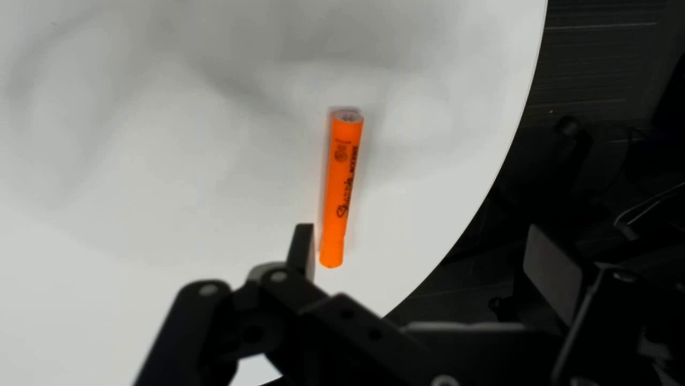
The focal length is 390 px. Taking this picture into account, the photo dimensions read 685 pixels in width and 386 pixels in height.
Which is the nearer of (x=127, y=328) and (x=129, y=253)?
(x=129, y=253)

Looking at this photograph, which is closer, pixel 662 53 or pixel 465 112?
pixel 465 112

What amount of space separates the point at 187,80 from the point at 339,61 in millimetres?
83

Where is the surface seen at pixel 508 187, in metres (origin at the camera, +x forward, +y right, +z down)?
(1.263, 0.519, -0.024)

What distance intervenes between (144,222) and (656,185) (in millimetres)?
1469

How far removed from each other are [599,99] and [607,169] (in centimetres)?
27.5

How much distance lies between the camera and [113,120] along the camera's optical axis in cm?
21.7

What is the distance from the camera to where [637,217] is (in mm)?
1248

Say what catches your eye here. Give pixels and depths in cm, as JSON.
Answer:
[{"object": "marker", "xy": [340, 187], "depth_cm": 23.8}]

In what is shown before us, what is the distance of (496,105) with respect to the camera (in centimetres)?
25.7

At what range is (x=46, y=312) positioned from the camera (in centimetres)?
28.9

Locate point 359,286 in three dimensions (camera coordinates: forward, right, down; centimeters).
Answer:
(33.5, 1.1, 7.8)

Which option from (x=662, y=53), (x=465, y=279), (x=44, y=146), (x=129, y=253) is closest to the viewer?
(x=44, y=146)

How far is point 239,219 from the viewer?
271mm

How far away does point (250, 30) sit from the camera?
0.203 m

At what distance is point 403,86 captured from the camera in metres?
0.236

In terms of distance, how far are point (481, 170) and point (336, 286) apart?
14.8 cm

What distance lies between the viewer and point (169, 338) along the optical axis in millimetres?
90
